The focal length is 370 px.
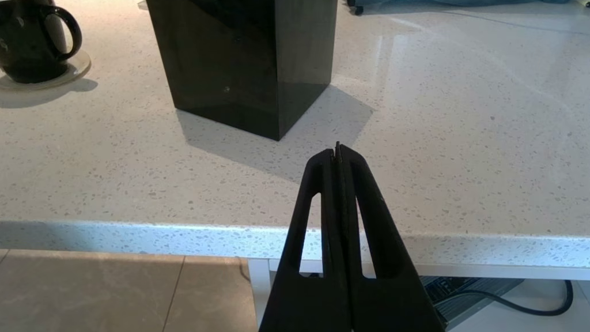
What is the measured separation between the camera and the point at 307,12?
1.010 ft

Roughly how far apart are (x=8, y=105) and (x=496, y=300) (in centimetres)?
124.7

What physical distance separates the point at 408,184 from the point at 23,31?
41.5cm

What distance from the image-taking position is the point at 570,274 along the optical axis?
0.939ft

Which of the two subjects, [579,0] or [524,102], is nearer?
[524,102]

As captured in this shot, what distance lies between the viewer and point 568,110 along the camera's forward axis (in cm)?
39.1

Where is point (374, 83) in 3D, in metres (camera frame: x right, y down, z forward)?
(0.094, -0.096, 0.428)

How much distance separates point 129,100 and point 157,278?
0.866 meters

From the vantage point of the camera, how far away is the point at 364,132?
356mm

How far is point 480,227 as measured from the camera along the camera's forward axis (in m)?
0.270

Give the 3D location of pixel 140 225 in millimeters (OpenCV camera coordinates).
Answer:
(-114, 44, 277)

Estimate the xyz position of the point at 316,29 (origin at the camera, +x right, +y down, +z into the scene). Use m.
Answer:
(0.020, -0.123, 0.336)

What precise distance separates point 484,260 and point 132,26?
547 mm

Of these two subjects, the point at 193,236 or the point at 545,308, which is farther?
the point at 545,308

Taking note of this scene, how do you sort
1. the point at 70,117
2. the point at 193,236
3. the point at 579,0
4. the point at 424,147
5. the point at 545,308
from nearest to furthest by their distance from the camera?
the point at 193,236 → the point at 424,147 → the point at 70,117 → the point at 579,0 → the point at 545,308

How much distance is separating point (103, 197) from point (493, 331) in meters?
1.148

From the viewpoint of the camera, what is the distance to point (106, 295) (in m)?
1.089

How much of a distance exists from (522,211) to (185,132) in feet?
0.985

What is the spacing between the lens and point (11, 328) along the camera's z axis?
1028mm

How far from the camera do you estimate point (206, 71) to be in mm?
330

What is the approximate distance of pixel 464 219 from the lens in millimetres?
276

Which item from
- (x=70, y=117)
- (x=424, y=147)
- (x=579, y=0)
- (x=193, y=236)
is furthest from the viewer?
(x=579, y=0)
